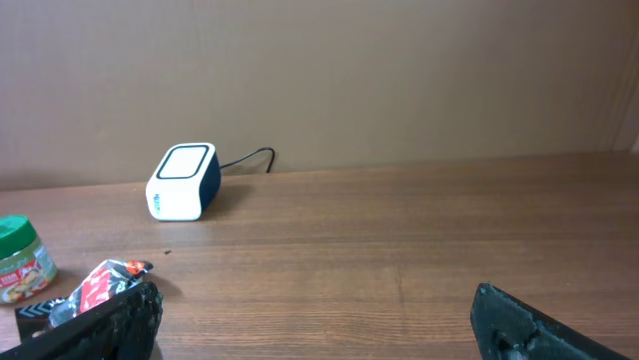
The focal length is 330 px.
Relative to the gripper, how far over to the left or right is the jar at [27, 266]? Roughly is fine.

Left 34 centimeters

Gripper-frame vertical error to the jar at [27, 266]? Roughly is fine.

Down 17 centimeters

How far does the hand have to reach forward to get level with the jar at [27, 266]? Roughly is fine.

22 centimeters

